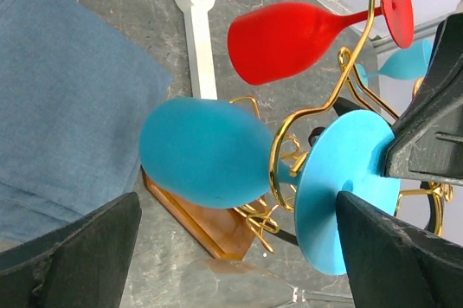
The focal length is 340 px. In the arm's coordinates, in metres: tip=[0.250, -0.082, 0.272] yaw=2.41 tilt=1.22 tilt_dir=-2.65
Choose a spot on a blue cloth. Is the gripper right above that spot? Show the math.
Blue cloth: at (59, 93)
Going straight down, the gripper lands at: (235, 197)
Error right in the picture ≈ -0.018 m
Error up in the picture ≈ 0.120 m
Picture right, in the arm's axes = (cos(yaw), sin(yaw)) = (cos(2.41), sin(2.41)) = (-0.744, 0.668)
Picture up, in the arm's axes = (-sin(yaw), cos(yaw)) = (-0.668, -0.744)
Move = error right * picture right + error up * picture up = -0.018 * (-0.744, 0.668) + 0.120 * (-0.668, -0.744) = (-0.067, -0.101) m
Goal = tip + move = (0.250, -0.082) + (-0.067, -0.101) = (0.183, -0.183) m
Distance to move = sqrt((-0.067)^2 + (-0.101)^2) = 0.121 m
Lined up (within 0.02 m)? 0.121 >= 0.02, so no
